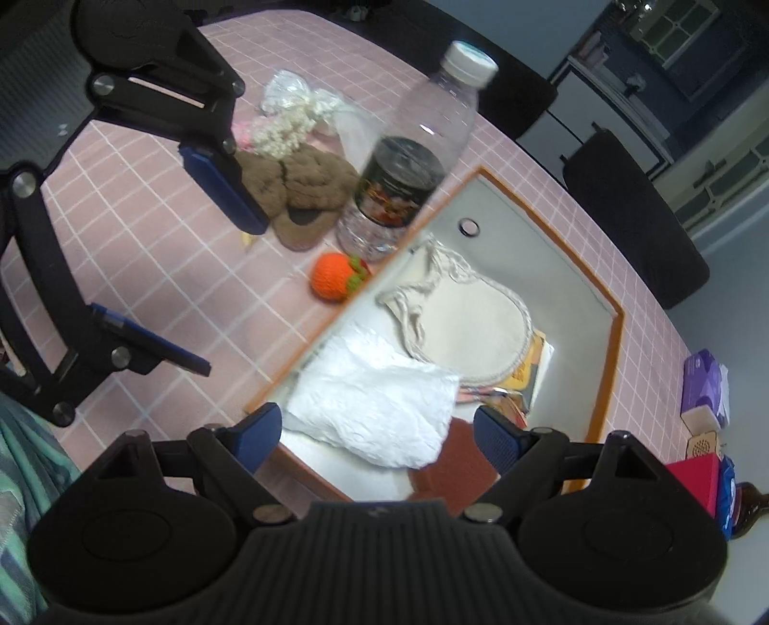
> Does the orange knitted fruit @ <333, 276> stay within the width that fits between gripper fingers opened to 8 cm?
yes
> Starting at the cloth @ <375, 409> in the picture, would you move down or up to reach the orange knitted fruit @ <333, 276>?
up
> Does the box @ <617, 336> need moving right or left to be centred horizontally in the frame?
left
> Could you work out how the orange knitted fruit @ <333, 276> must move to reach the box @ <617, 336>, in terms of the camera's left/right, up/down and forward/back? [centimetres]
right: 26.2 cm / down: 5.0 cm / back: 0.2 cm
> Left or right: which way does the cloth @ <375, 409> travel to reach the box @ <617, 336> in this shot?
right
